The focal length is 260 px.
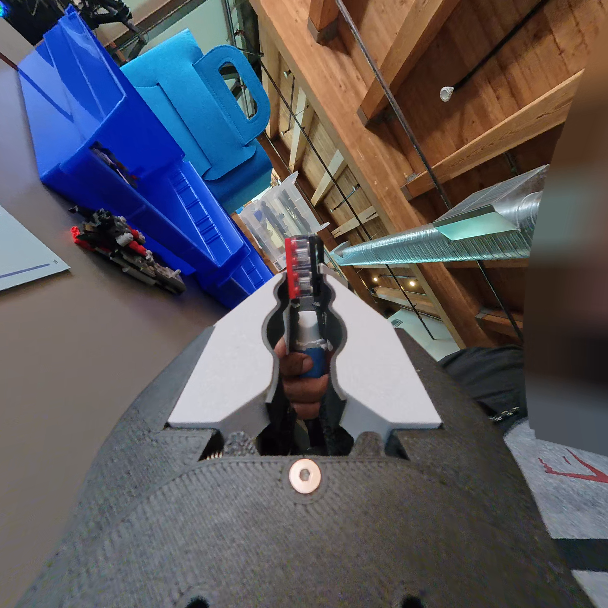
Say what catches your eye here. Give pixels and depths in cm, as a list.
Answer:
- small lego sub-assembly (298, 266): 13.7 cm
- brown table (82, 345): 15.0 cm
- blue felt bag (210, 108): 55.4 cm

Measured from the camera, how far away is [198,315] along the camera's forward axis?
0.34 metres

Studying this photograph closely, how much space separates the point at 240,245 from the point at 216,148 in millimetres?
329

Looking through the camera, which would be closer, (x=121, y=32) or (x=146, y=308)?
(x=146, y=308)

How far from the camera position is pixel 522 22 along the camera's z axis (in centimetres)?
181.7

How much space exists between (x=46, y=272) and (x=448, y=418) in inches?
8.82

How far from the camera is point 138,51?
2.99 m

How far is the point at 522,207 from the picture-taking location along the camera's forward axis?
1.71 meters

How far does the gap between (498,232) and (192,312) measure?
238.7 cm

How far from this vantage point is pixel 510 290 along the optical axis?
3.45m

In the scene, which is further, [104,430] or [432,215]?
[432,215]

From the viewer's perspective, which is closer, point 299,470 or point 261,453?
point 299,470

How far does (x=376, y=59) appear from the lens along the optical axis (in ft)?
10.19

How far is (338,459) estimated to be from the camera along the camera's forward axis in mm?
55

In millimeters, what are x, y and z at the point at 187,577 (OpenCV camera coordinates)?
(-18, 42, 39)

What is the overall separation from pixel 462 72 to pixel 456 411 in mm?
3516

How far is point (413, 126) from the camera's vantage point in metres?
3.23

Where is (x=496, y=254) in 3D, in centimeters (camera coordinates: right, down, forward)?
(160.4, -41.6, 212.6)
